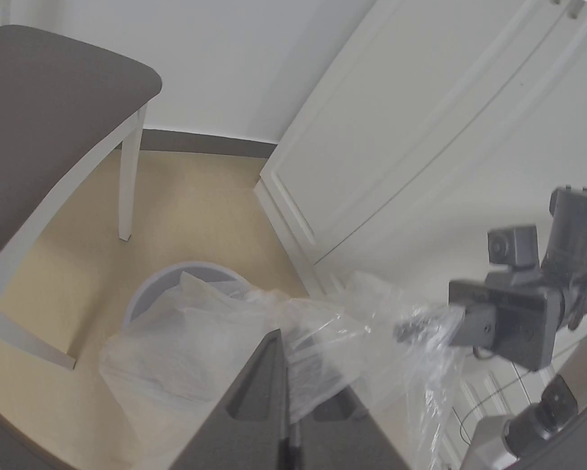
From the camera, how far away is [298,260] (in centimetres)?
78.9

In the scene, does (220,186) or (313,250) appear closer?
(313,250)

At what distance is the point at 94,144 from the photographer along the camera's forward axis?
0.542 feet

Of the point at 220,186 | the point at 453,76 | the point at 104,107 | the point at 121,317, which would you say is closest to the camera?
the point at 104,107

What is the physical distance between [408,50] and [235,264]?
73.0 cm

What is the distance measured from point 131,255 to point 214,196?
0.357 m

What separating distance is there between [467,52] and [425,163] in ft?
0.853

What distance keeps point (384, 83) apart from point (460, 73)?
17.9 centimetres

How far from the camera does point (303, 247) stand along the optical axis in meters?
0.748

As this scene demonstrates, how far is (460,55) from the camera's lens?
0.331 m

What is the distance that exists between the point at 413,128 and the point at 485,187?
7.70 inches

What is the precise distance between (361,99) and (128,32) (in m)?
0.634

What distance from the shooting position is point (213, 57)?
0.560m

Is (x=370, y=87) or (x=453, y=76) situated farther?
(x=370, y=87)

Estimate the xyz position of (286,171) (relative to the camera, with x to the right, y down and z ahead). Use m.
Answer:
(-0.021, -0.209, 0.751)

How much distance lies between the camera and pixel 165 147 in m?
0.752

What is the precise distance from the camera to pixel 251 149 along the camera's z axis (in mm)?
1001

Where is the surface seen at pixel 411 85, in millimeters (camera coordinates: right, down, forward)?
(270, -329, 424)

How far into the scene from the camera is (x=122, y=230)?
494mm

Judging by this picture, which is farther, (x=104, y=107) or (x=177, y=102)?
(x=177, y=102)

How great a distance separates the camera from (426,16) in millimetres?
347

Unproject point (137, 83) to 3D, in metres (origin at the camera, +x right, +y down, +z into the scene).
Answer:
(-0.199, -0.188, 0.221)

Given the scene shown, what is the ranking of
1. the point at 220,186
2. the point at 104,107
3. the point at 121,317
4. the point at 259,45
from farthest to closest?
the point at 220,186
the point at 259,45
the point at 121,317
the point at 104,107
